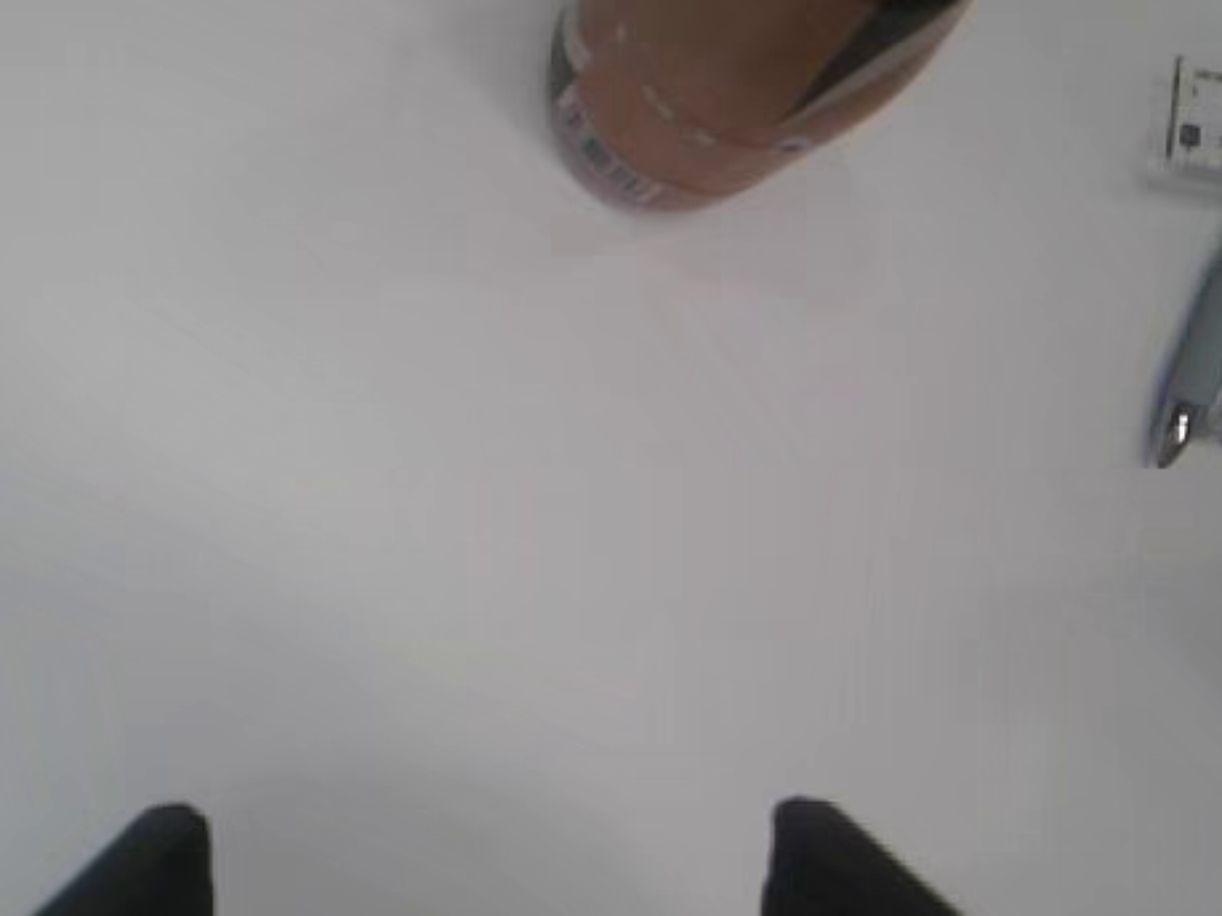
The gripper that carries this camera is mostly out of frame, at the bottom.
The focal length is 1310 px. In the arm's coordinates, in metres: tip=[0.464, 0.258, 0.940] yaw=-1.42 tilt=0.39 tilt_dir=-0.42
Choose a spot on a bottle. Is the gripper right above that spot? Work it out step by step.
Bottle: pixel (698, 70)
Going straight down, the gripper lands at: (309, 660)
Gap right in the picture ≈ 0.060 m
Gap up in the picture ≈ 0.111 m
Picture right, in the arm's axes = (cos(yaw), sin(yaw)) = (cos(-1.42), sin(-1.42)) = (0.150, -0.989)
Picture up, in the arm's axes = (-sin(yaw), cos(yaw)) = (0.989, 0.150)
Move = gap right × picture right + gap up × picture up = 0.060 × (0.150, -0.989) + 0.111 × (0.989, 0.150) = (0.119, -0.043) m
Target = tip + move = (0.464, 0.258) + (0.119, -0.043) = (0.583, 0.215) m
Distance to move = √(0.119² + (-0.043)²) = 0.127 m
Lined up (within 0.02 m)? 0.127 ≥ 0.02, so no
